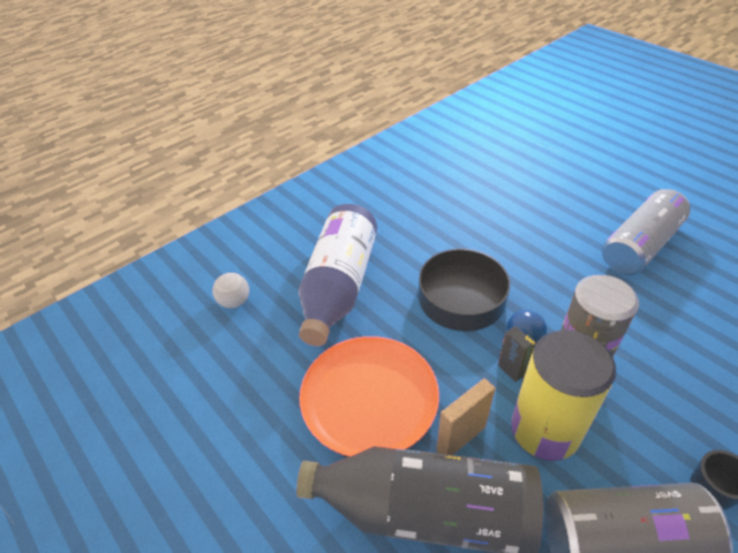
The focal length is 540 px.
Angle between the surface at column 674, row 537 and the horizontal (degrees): 28
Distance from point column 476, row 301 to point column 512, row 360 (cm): 10.5
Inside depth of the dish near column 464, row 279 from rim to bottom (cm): 2.5
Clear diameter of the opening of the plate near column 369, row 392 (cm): 13.8
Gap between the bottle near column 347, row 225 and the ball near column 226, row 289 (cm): 6.6
